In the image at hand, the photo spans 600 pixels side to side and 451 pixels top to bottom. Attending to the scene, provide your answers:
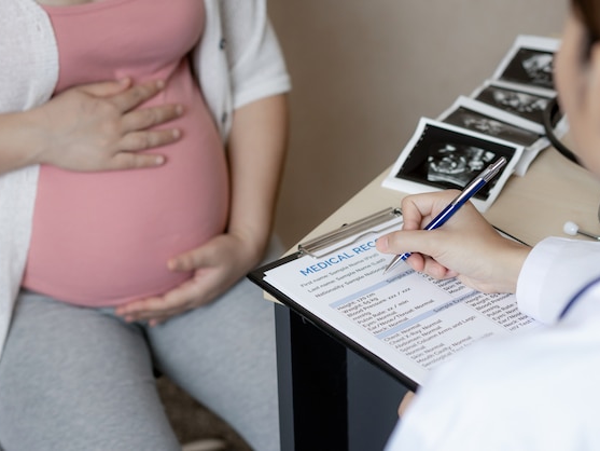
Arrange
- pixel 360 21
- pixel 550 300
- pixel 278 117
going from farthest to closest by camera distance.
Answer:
pixel 360 21, pixel 278 117, pixel 550 300

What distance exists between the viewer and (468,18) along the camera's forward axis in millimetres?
1517

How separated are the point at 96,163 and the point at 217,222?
190mm

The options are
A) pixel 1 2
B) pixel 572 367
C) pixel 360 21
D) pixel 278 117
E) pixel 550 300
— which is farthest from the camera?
pixel 360 21

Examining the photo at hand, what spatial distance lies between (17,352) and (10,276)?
9 centimetres

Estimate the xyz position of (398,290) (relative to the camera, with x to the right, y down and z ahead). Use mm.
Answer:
(94, 62, 764)

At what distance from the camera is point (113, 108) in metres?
1.01

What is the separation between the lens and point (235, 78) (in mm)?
1177

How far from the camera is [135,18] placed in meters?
1.01

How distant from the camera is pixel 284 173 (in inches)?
74.1

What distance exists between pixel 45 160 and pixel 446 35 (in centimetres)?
88

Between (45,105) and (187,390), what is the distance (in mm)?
415

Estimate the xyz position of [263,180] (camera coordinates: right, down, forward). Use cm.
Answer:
(-5, -6, 115)

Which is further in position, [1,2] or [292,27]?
[292,27]

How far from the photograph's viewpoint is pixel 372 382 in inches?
42.1

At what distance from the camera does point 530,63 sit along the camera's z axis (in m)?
1.19

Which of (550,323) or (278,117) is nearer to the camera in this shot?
(550,323)

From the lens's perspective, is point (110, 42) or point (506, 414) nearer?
point (506, 414)

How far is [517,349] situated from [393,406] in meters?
0.58

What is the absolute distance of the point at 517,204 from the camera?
902 millimetres

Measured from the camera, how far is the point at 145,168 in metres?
1.01

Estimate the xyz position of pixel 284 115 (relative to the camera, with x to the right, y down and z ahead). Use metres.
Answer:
(-0.02, -0.17, 1.21)

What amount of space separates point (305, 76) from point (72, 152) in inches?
33.2
